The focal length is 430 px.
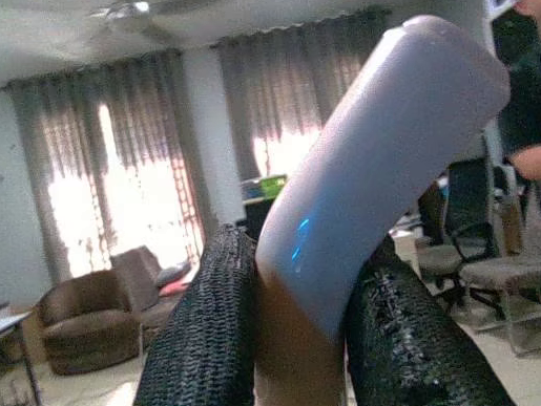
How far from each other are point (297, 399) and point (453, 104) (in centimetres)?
6.3

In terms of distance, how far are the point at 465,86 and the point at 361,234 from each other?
0.104ft

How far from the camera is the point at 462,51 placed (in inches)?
3.00

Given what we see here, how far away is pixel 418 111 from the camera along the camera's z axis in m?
0.078

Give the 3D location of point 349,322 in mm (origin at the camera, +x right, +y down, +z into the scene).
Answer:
(14, 22, 79)

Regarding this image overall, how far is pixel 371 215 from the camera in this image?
0.078 m

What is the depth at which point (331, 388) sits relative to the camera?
8.5 cm

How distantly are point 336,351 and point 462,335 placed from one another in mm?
25

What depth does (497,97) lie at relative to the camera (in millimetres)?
79

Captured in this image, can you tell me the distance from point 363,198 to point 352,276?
14 millimetres

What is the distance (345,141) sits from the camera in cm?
8.0

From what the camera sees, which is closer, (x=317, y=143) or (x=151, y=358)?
(x=151, y=358)

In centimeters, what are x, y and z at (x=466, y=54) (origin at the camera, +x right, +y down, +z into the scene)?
(3.4, -2.6, 7.6)

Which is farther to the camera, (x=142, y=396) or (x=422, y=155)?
(x=422, y=155)

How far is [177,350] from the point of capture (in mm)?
59

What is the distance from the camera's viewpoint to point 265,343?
0.083 metres

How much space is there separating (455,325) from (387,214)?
0.072 ft

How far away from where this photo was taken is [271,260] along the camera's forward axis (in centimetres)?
8.2

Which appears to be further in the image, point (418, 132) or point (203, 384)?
point (418, 132)

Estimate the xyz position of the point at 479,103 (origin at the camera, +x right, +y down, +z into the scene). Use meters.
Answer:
(0.037, -0.018, 0.078)
